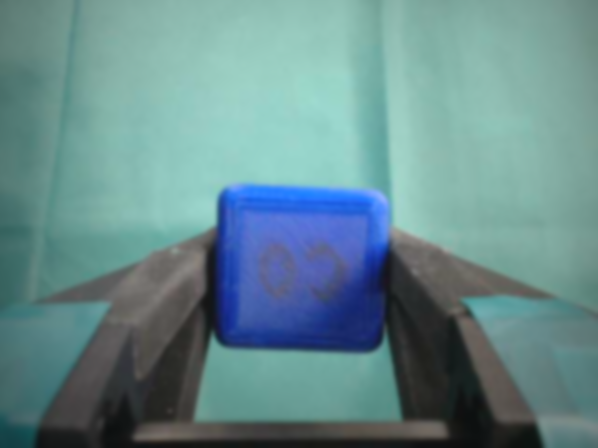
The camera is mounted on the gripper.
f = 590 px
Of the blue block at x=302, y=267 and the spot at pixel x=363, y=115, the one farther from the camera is the spot at pixel x=363, y=115.
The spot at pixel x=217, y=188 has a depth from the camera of 42.1 cm.
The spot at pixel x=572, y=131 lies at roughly 43.8 cm from the camera.
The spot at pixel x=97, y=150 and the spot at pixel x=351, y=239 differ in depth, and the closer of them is the spot at pixel x=351, y=239.
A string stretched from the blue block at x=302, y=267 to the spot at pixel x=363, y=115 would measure 31.0 cm.
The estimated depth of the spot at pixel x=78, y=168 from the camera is 42.1 cm.
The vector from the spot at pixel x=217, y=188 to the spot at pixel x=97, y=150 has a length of 9.0 cm.
